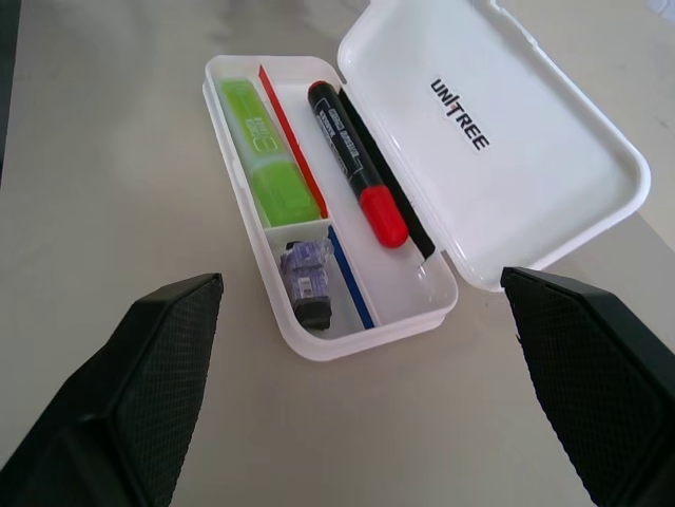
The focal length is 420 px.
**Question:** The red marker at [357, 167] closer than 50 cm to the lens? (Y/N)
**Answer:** Y.

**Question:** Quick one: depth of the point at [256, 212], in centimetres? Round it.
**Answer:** About 21 cm.

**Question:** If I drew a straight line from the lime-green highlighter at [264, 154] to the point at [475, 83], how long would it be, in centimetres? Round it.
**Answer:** About 12 cm.

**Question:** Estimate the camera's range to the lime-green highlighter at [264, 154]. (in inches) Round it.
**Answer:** About 9 in.

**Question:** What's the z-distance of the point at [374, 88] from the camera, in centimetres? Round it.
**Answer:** About 26 cm.

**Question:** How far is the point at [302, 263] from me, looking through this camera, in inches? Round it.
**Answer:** About 8 in.

